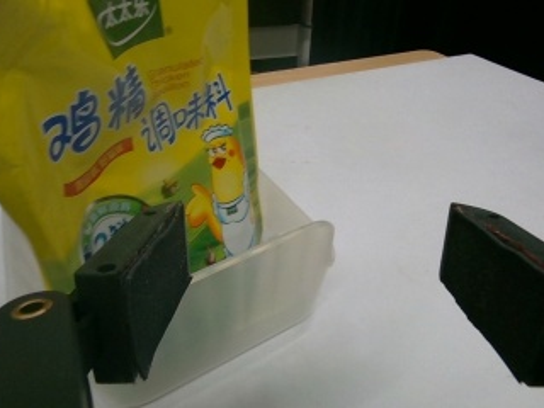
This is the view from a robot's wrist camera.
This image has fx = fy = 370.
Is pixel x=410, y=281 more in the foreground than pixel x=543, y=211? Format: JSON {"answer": true}
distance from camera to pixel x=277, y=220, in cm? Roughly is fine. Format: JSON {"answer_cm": 25}
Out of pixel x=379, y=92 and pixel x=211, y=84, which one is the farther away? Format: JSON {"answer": "pixel x=379, y=92"}
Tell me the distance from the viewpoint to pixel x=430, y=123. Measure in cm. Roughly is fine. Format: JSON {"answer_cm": 43}
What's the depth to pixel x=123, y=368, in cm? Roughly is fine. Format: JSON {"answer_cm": 7}
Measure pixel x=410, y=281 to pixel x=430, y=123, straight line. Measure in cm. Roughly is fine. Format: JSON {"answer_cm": 25}
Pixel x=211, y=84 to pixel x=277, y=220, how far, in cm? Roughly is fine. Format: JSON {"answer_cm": 10}
